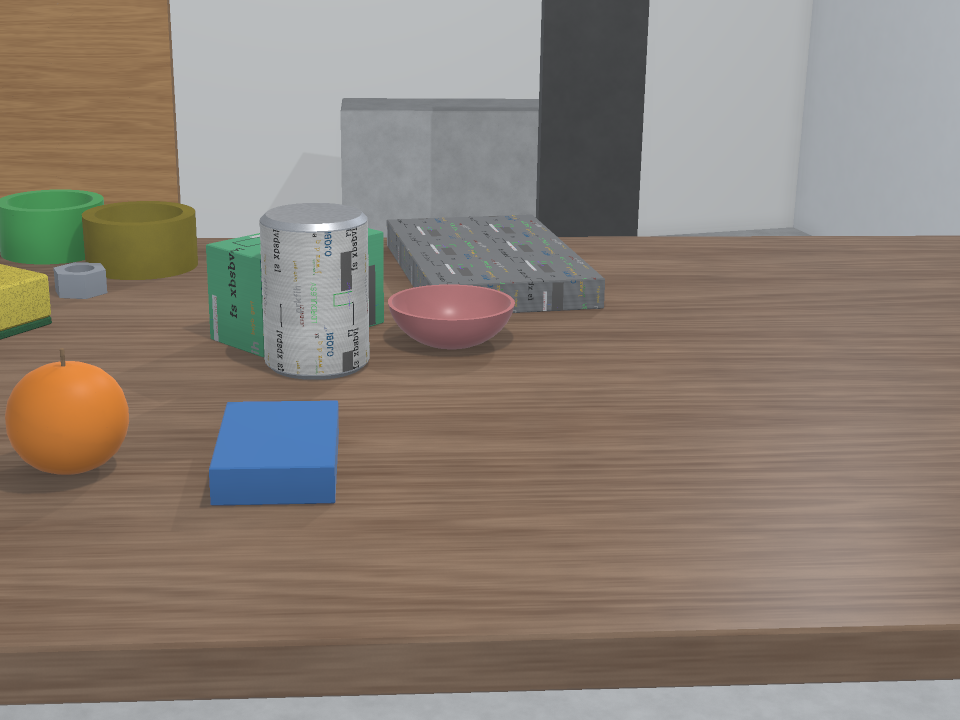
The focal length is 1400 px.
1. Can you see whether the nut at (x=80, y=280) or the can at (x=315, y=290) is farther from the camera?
The nut
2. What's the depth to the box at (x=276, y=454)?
About 78.0 centimetres
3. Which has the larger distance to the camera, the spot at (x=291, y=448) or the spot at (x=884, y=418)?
The spot at (x=884, y=418)
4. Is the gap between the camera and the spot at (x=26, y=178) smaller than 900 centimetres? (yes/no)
Yes
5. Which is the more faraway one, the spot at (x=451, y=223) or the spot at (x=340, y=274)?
The spot at (x=451, y=223)
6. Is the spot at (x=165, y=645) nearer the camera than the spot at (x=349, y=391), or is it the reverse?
The spot at (x=165, y=645)
